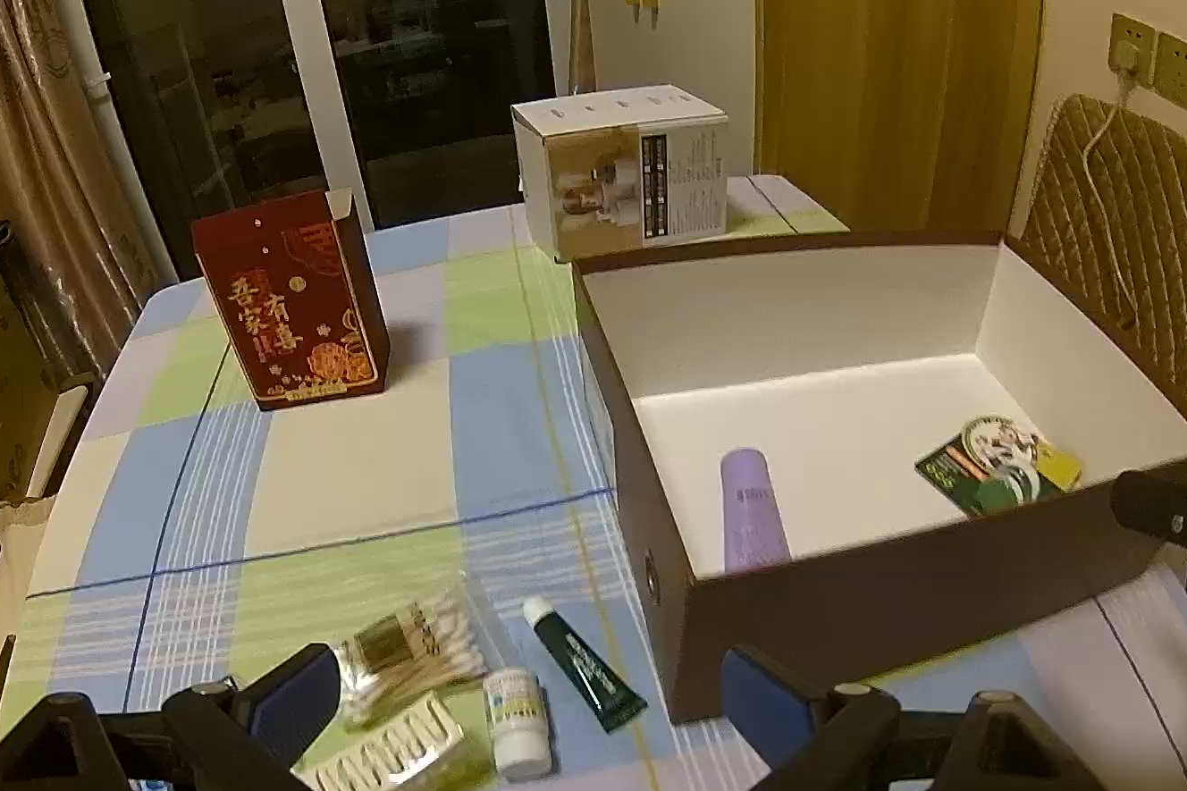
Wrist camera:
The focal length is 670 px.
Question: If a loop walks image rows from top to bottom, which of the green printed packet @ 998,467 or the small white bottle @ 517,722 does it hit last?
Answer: the small white bottle

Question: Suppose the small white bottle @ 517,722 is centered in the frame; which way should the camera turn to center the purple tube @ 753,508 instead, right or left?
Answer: right

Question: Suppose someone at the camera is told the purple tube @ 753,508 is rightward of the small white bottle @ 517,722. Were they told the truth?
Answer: yes

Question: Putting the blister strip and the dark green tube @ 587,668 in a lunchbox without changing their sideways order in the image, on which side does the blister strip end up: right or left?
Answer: left

